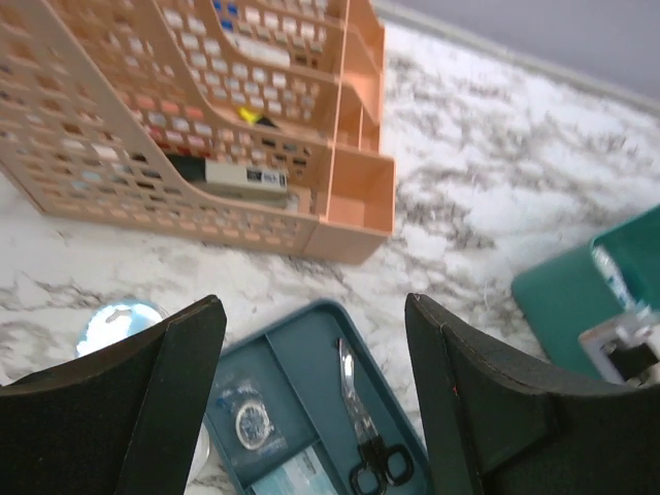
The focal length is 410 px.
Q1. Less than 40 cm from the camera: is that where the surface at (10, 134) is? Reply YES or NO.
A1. YES

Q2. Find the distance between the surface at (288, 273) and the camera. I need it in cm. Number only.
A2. 41.8

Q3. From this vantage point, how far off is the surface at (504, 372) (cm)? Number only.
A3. 7.6

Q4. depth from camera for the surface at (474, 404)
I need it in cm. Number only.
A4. 8.2

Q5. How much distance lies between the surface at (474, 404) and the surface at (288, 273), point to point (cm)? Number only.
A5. 34.5

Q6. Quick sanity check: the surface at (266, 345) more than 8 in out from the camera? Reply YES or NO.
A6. YES

